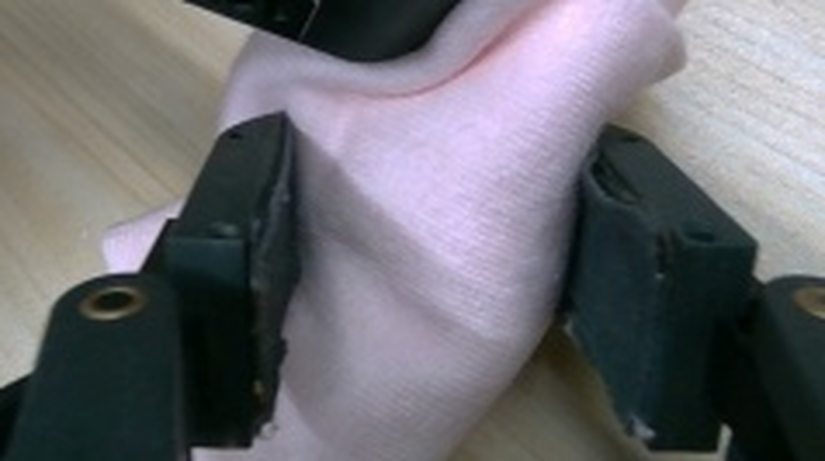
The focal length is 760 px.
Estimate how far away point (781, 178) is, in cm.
10.6
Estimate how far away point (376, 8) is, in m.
0.084
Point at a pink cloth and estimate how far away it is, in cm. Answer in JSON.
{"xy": [448, 133], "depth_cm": 8.6}
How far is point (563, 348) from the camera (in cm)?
10.7
